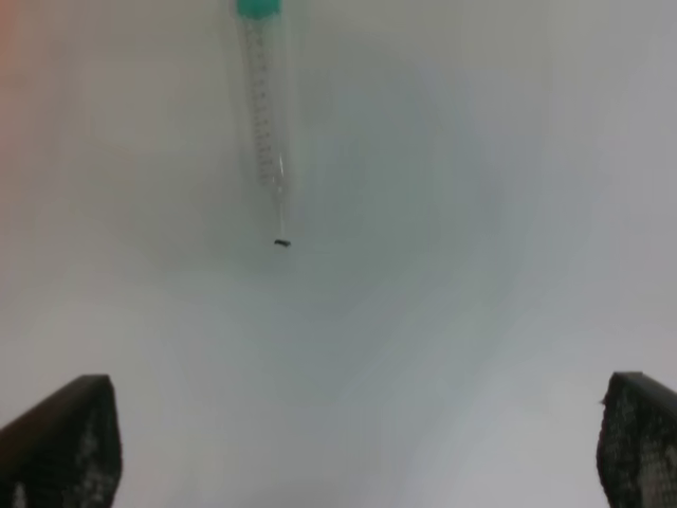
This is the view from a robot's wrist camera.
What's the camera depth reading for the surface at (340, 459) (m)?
0.313
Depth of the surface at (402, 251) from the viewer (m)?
0.316
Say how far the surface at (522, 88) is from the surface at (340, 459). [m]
0.203
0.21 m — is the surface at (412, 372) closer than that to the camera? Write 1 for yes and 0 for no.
0
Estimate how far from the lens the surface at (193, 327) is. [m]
0.312
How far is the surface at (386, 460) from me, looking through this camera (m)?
0.314
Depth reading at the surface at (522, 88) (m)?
0.321
